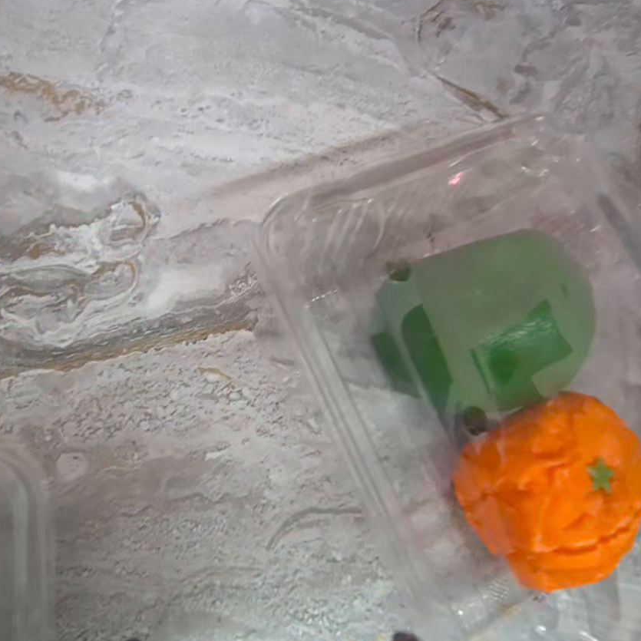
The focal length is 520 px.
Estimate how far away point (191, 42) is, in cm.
25.7
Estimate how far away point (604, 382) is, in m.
0.240
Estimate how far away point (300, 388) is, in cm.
21.5
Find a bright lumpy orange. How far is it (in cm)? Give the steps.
Position in the image: (554, 476)
Edges: (485, 544), (640, 444)
Apparent size = √((640 - 485)² + (544 - 444)²) = 184 px
True size ≈ 6.1 cm
Distance from the camera = focal length × true size / apparent size = 520 × 6.1 / 184 = 17.2 cm
